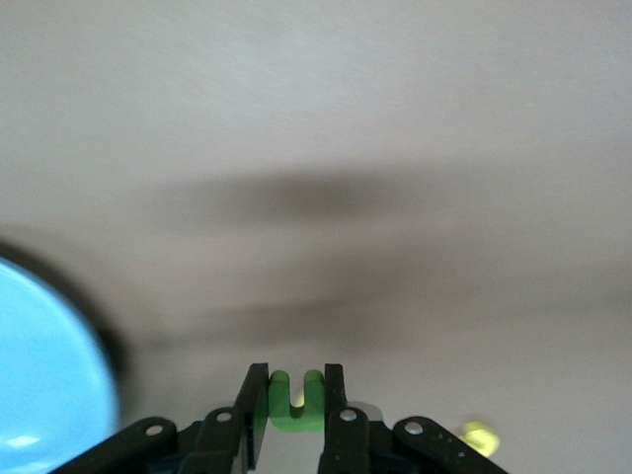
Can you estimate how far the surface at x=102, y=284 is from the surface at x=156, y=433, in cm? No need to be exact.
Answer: 16cm
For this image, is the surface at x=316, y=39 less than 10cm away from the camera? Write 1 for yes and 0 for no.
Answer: 0
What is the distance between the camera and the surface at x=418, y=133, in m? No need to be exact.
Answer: 0.22m
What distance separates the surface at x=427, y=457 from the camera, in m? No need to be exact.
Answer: 0.10m
